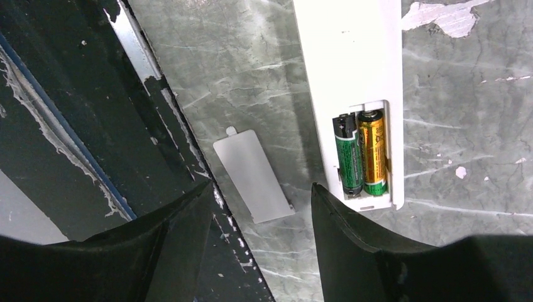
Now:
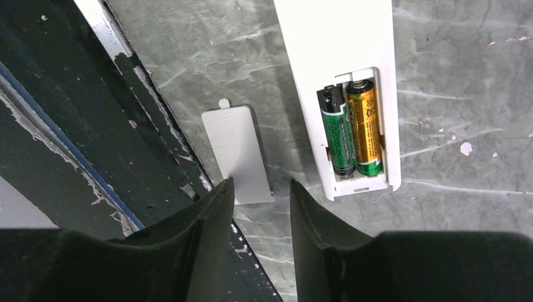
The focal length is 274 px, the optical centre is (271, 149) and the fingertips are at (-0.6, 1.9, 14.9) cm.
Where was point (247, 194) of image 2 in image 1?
[261, 210]
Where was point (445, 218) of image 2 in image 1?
[441, 235]
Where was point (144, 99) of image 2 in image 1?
[168, 118]
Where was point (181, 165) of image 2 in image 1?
[196, 180]
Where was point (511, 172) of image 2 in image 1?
[500, 195]
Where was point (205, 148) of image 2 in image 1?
[221, 165]
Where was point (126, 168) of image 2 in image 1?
[142, 182]
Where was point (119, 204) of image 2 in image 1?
[131, 217]
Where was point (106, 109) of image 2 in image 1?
[130, 126]
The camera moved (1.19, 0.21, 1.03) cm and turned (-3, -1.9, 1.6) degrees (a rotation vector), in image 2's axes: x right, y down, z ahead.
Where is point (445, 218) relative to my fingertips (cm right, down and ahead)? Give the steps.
In image 1: (441, 235)
Lens distortion: small
Corrected for the turn = (441, 235) rotated by (3, 1.9, -1.6) degrees = (453, 216)
Parallax in x = 453 - 445 = 8 px, too small to triangulate
Estimated depth ≈ 16.2 cm
Right of the camera = (x - centre x) × depth / focal length = (445 - 271) × 16.2 / 274 = 10.3 cm
Down from the camera = (y - centre y) × depth / focal length = (218 - 149) × 16.2 / 274 = 4.1 cm
Offset = (right, down, depth) - fingertips = (10.3, 4.1, 16.2) - (-0.6, 1.9, 14.9) = (10.9, 2.2, 1.3) cm
Between the fingers? no
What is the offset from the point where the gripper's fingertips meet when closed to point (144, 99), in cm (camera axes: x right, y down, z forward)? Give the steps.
In image 1: (168, 118)
Lens distortion: small
Corrected for the turn = (168, 118) rotated by (3, 1.9, -1.6) degrees = (177, 107)
Parallax in x = 177 - 144 = 33 px
Pixels from centre = 177 - 271 = -94 px
Depth = (focal length × move right - pixels from centre × move ahead) / parallax = (274 × 1.19 - (-94) × 1.03) / 33 = (326.06 - (-96.82)) / 33 = 422.88 / 33 = 12.8 cm
Right of the camera = (x - centre x) × depth / focal length = (144 - 271) × 12.8 / 274 = -5.9 cm
Down from the camera = (y - centre y) × depth / focal length = (99 - 149) × 12.8 / 274 = -2.3 cm
Offset = (right, down, depth) - fingertips = (-5.9, -2.3, 12.8) - (-0.6, 1.9, 14.9) = (-5.3, -4.2, -2.1) cm
Between the fingers? no
